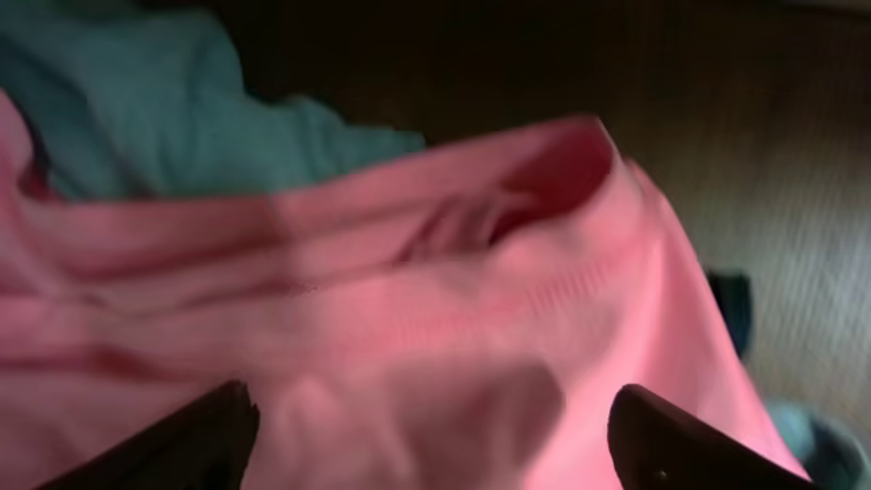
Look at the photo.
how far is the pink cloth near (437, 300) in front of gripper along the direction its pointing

3.9 cm.

